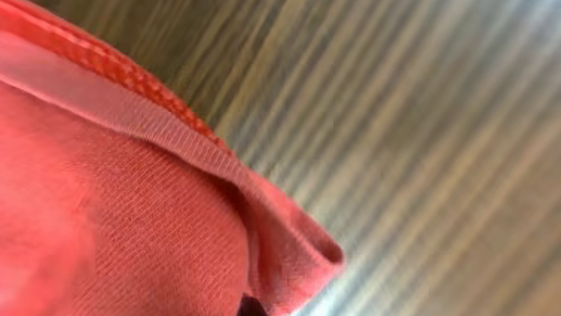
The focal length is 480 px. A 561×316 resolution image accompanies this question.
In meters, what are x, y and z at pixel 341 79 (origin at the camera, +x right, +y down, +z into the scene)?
(0.014, -0.019, 0.119)

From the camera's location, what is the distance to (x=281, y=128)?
0.398ft

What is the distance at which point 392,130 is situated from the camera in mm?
125

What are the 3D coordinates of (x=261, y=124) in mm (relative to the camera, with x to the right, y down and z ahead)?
(-5, -8, 120)

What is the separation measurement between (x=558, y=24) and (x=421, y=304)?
0.275 ft

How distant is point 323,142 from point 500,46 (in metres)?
0.048

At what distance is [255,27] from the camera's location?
0.111 metres

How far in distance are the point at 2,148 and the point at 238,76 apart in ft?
0.185

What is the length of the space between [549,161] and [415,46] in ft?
0.166

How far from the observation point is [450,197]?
135 millimetres

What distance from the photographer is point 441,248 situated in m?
0.141

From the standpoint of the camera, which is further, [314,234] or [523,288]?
[523,288]

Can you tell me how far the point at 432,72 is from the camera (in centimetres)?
12.1

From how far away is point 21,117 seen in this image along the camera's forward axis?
0.101m

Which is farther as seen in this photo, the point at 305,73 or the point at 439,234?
the point at 439,234

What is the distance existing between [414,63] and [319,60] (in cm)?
2.3

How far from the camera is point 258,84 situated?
0.116 m

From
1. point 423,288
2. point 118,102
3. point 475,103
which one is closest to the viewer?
point 118,102

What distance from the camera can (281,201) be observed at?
0.123 m

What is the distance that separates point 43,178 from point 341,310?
91 mm

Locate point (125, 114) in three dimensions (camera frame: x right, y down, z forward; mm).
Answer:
(-34, -10, 102)

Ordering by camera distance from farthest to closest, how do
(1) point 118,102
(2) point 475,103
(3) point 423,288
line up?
(3) point 423,288, (2) point 475,103, (1) point 118,102
